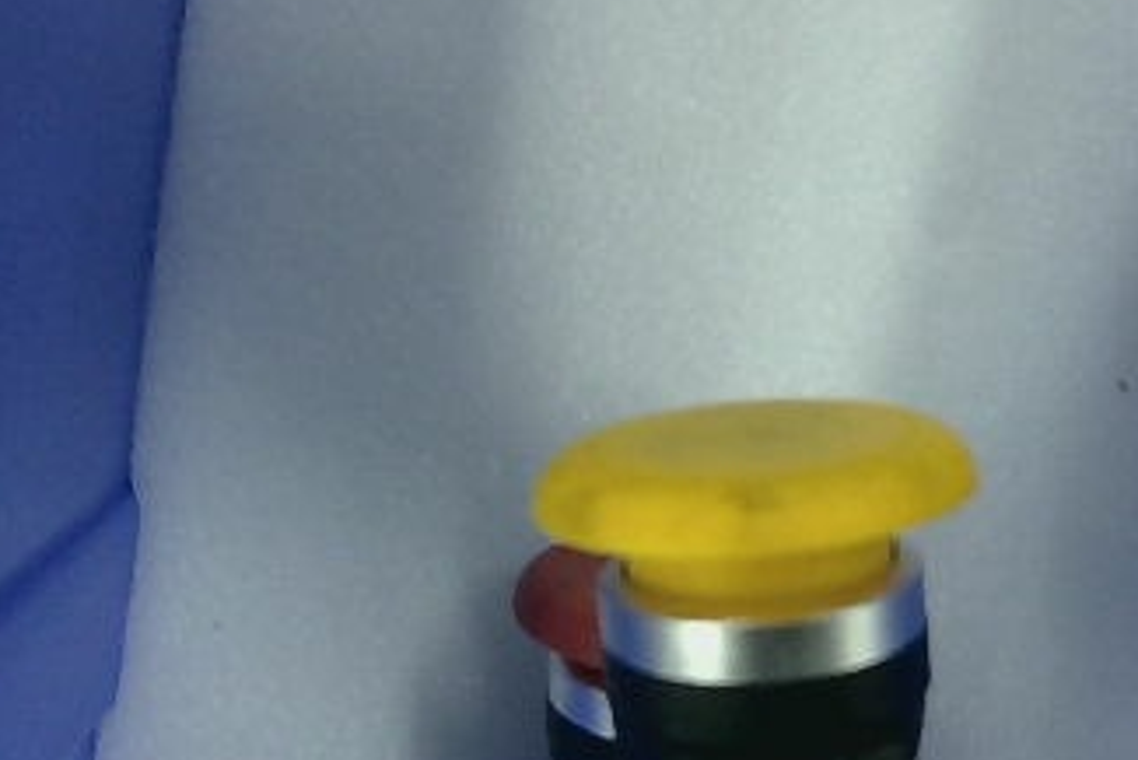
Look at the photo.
A hand reaching in from which edge of the photo is more likely to knock the yellow button seen at 744,509, right or left?
Answer:
Right.
To slide the yellow button seen at 744,509 toward the centre of the photo, which side of it should you push on, left or right?
Answer:
Right.
